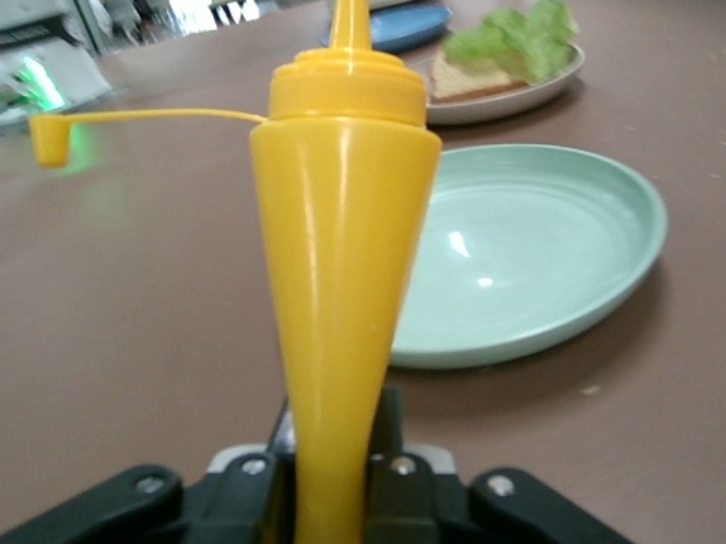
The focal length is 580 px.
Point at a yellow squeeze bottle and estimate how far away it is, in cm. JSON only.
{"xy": [344, 151], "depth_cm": 11.8}
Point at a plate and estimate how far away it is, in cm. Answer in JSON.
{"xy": [541, 233], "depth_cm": 32.1}
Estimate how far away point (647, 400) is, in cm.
21.6
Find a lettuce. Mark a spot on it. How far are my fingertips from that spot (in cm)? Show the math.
Where the fingertips would meet: pixel (345, 424), depth ≈ 16.4 cm
Lettuce: pixel (528, 45), depth ≈ 53.5 cm
Forward = object depth - fingertip depth = 53.5 - 16.4 = 37.1 cm
Right of the fingertips ≈ 14.4 cm
Down from the fingertips ≈ -21.4 cm
Distance = √(forward² + right² + down²) = √(37.1² + 14.4² + (-21.4)²) = 45.2 cm
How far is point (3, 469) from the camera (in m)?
0.260
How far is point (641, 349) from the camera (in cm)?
23.9
